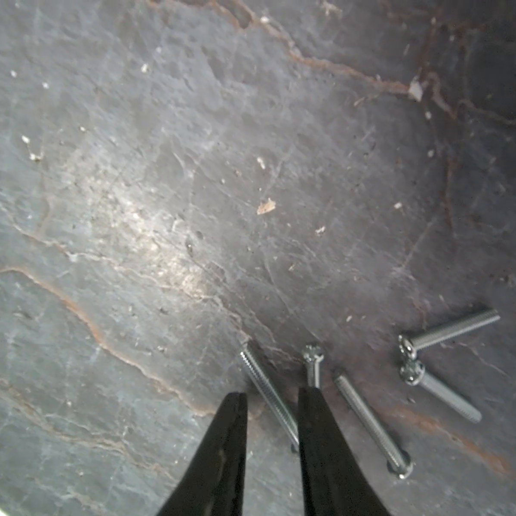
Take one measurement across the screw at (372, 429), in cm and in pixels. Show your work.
Real size ≈ 4.8 cm
Endpoints: (333, 378), (408, 475)
Size in the image = √((408 − 333)² + (475 − 378)²) = 123 px
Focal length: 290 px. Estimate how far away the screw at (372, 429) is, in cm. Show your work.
Distance = focal length × real size ÷ size in the image = 290 × 4.8 ÷ 123 = 11.3 cm
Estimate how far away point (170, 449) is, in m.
0.11
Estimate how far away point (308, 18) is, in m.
0.08
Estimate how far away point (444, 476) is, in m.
0.12
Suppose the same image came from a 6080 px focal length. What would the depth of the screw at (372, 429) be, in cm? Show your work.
Distance = focal length × real size ÷ size in the image = 6080 × 4.8 ÷ 123 = 237.3 cm
